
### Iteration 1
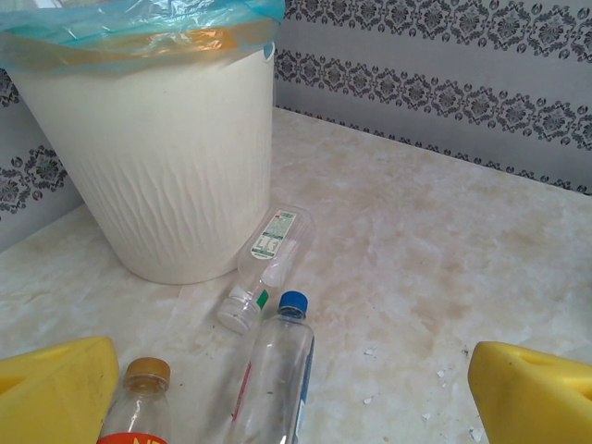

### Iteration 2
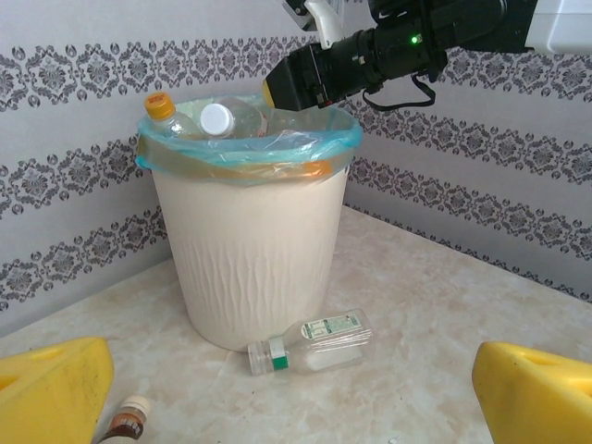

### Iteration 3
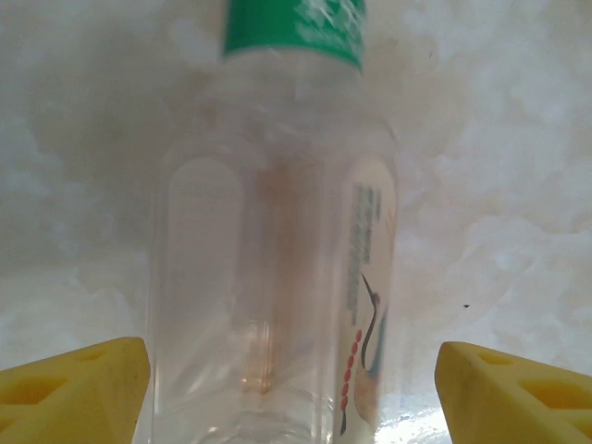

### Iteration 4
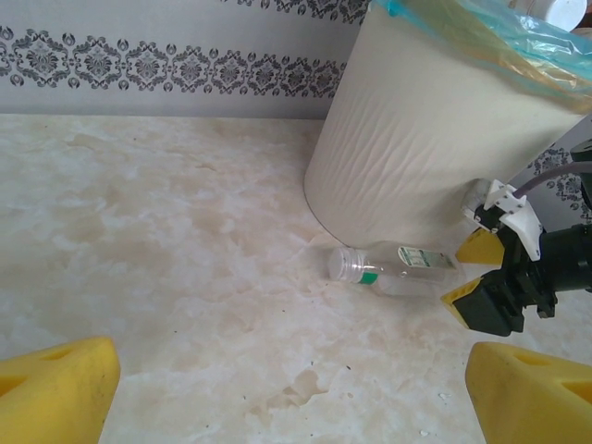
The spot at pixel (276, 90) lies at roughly 61.3 cm from the camera.
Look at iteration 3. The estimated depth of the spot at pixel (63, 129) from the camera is 13.6 cm.
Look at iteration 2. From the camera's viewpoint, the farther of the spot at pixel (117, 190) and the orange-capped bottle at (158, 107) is the spot at pixel (117, 190).
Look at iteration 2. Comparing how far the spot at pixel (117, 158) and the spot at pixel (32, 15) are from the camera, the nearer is the spot at pixel (32, 15).
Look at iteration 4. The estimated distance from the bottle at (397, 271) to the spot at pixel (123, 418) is 31.7 cm.
